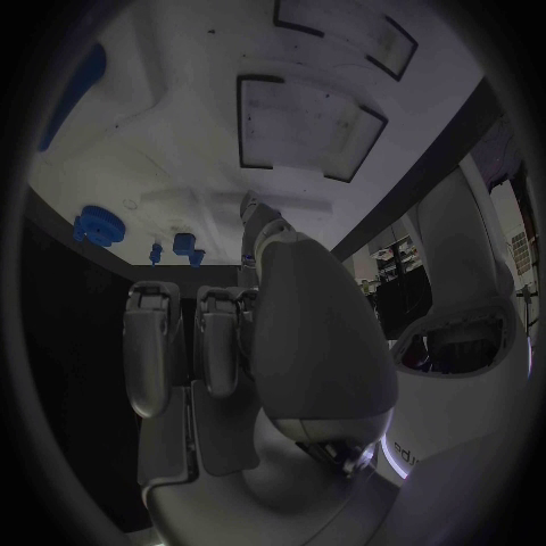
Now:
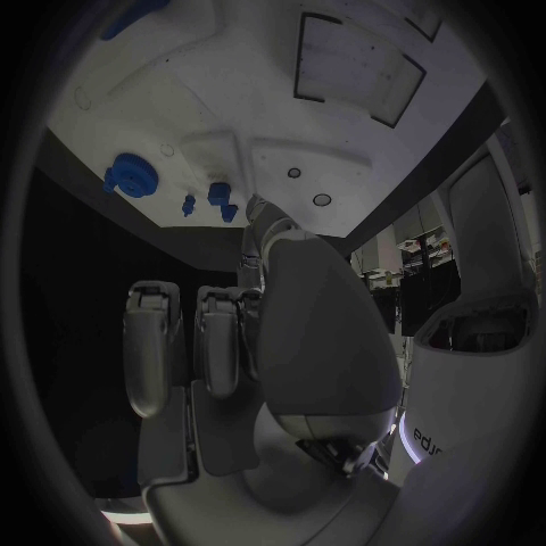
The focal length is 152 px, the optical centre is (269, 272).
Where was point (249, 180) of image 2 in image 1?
[212, 230]
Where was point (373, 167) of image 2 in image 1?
[335, 209]
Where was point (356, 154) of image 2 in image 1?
[316, 200]
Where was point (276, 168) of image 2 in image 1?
[237, 220]
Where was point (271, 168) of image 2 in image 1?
[231, 221]
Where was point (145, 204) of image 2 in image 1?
[115, 249]
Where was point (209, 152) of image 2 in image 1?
[170, 209]
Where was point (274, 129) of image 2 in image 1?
[230, 185]
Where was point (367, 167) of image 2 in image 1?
[328, 212]
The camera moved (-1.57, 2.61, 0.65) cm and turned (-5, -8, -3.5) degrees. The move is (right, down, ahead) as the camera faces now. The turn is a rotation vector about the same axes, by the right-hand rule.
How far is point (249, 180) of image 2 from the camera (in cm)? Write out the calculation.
In image 1: (212, 230)
Lens distortion: too large to triangulate
Depth by eye ≈ 15.3 cm
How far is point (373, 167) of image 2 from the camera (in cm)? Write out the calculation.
In image 1: (335, 209)
Lens distortion: too large to triangulate
Depth by eye ≈ 11.7 cm
